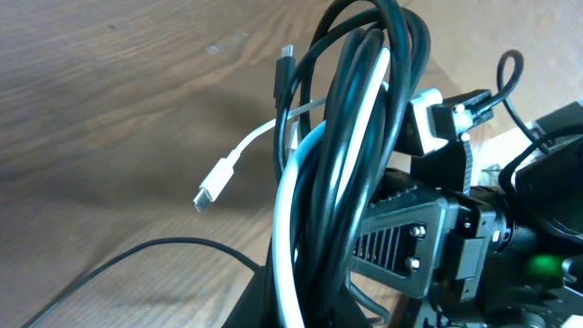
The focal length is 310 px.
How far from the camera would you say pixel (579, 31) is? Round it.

60 cm

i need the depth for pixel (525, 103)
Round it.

72 cm

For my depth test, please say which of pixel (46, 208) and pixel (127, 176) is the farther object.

pixel (127, 176)

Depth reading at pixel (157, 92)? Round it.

35 cm

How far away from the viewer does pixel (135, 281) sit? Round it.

27 cm

